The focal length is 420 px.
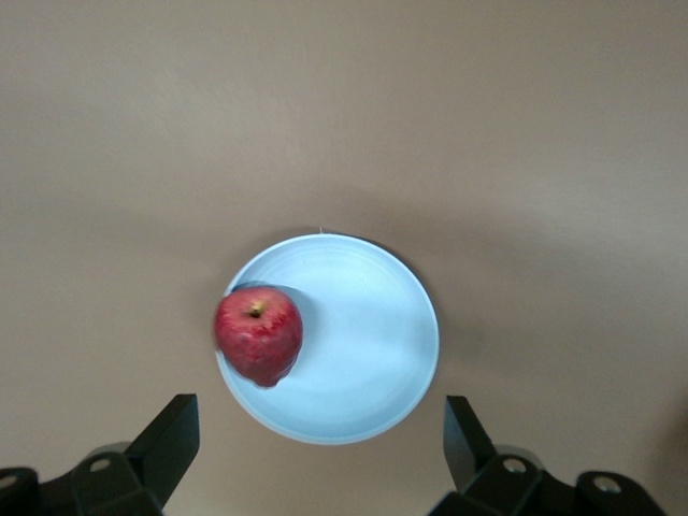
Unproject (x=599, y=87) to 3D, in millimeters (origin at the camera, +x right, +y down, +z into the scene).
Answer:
(211, -147, 346)

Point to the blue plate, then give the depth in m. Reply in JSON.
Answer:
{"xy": [371, 355], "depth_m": 0.393}

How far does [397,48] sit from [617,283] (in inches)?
11.30

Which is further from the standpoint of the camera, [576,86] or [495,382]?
[495,382]

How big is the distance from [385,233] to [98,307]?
28.4 centimetres

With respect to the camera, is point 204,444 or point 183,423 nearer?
point 183,423

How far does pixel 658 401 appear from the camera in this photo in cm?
40.1

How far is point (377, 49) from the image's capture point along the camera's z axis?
1.132 feet

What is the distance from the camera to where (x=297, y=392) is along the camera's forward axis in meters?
0.404

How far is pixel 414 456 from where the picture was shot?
1.381ft

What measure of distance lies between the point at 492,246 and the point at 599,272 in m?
0.101

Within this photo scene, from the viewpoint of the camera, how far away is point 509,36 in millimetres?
340

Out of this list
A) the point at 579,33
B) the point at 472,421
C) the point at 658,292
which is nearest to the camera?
the point at 472,421

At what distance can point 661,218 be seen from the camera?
366 mm

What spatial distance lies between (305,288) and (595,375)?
0.950 feet

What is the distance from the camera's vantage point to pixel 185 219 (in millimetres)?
379

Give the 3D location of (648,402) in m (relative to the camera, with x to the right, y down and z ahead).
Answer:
(0.293, 0.136, 0.401)

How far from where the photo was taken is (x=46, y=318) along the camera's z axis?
40.2 cm

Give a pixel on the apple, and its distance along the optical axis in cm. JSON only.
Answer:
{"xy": [259, 337], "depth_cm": 32.8}
